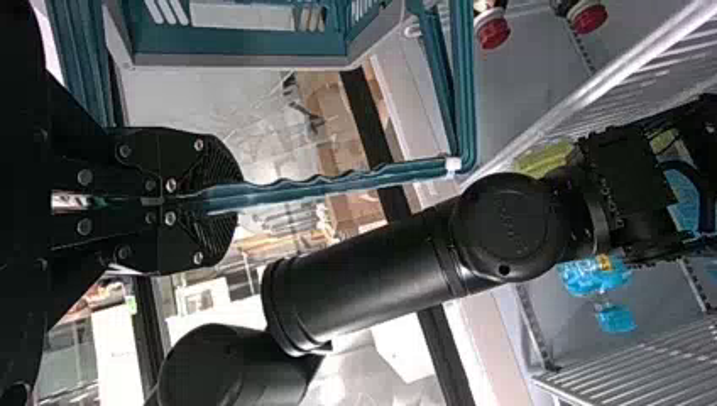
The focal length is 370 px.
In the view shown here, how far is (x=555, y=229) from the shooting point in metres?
0.237

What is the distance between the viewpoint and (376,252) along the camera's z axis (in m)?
0.263

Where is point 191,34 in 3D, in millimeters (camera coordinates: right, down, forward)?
(-151, -152, 330)

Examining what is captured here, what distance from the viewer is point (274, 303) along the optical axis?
0.273 metres

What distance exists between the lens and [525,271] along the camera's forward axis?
0.235 metres

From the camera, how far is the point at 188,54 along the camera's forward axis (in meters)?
0.330

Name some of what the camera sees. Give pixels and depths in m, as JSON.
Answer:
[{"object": "tubular link", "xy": [364, 291], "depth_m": 0.260}]

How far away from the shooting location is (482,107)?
0.680m

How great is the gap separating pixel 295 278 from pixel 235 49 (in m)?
0.227

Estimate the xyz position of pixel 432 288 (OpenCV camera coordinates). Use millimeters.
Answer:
(51, 61, 256)

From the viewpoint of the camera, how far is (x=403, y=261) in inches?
10.08

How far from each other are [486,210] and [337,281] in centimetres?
11.4

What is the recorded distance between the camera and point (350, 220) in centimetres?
124.0
